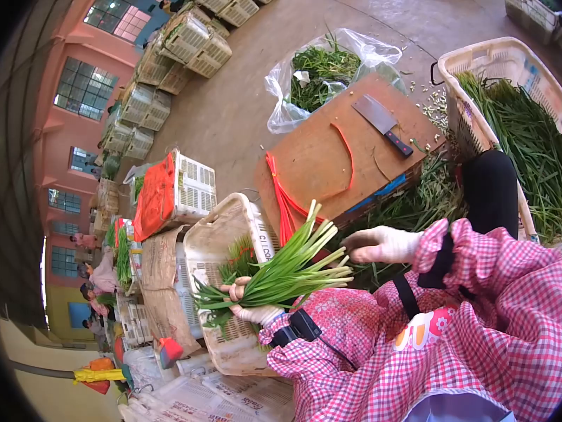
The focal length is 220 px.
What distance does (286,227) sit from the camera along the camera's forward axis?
0.694 meters

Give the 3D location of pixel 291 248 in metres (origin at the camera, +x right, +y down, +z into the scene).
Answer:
(0.019, 0.072, 0.410)

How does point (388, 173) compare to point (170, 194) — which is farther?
point (170, 194)

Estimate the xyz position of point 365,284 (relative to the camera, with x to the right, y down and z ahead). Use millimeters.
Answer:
(286, 256, 674)

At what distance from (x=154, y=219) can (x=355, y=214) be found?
1.163 metres

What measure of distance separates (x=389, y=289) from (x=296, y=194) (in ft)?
1.338

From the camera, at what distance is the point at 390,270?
1.942 ft

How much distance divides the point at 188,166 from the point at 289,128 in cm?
75.2

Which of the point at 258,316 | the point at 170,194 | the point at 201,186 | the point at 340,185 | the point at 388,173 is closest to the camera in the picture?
the point at 258,316

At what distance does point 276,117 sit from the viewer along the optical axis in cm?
87.6

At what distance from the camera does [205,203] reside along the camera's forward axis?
1333 mm

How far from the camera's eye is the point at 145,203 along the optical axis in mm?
1297

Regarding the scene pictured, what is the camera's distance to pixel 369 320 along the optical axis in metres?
0.406

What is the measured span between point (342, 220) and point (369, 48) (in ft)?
2.344

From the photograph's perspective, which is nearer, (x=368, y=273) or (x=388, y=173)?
(x=388, y=173)

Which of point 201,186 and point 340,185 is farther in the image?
point 201,186

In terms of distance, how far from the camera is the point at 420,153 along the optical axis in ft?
1.588

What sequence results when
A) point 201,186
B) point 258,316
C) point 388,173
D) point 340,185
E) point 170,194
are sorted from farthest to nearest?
point 201,186 → point 170,194 → point 340,185 → point 388,173 → point 258,316

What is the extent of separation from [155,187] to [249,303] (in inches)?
45.98

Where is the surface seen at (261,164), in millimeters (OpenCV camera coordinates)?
(-79, -184, 840)

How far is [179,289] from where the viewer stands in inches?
42.03

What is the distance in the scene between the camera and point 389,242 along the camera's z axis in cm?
31.6

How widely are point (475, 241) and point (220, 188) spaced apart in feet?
4.675
